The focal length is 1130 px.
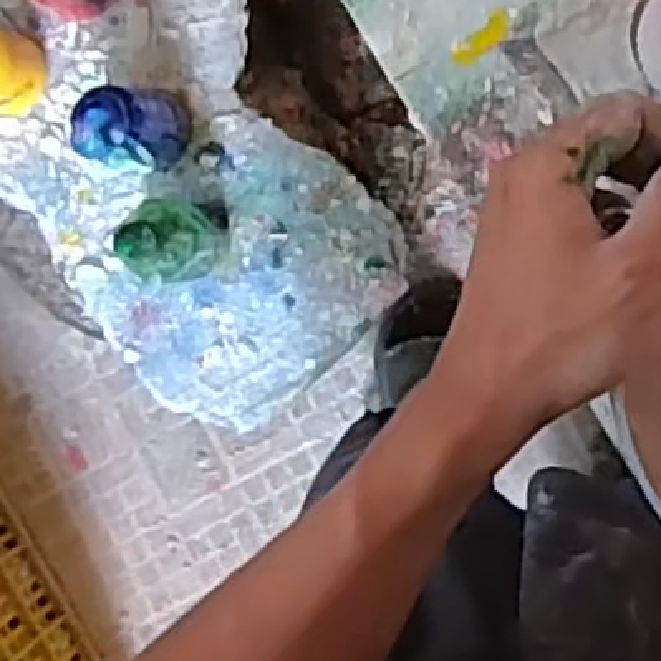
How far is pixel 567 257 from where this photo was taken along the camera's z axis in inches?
14.23

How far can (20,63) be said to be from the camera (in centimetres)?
100.9

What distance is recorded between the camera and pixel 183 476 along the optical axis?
1452 millimetres

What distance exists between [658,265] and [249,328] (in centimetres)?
70.7

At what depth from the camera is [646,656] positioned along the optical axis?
17.30 inches

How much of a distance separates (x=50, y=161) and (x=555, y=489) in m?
0.648

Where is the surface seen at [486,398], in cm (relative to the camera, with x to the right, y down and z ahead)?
(5.1, 2.2, 37.3)

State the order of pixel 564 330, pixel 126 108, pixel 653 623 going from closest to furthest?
pixel 564 330 → pixel 653 623 → pixel 126 108

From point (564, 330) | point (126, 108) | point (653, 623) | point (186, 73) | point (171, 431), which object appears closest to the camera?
point (564, 330)

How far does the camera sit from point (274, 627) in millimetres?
376

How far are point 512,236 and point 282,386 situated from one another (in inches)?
26.63

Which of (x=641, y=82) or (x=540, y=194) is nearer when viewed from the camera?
(x=540, y=194)

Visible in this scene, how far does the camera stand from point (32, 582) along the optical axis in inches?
56.14

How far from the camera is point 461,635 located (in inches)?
18.28

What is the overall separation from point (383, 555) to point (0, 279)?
116.1cm

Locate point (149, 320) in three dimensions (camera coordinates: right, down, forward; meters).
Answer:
(-0.164, -0.011, 1.046)

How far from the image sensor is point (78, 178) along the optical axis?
1042mm

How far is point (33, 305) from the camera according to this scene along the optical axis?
57.15 inches

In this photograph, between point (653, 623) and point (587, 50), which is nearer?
point (653, 623)

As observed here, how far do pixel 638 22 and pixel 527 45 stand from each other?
0.062m

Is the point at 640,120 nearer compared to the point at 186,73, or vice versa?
the point at 640,120

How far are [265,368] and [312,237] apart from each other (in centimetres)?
12.6

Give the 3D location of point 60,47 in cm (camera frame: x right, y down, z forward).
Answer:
(-24.7, -26.0, 102.6)
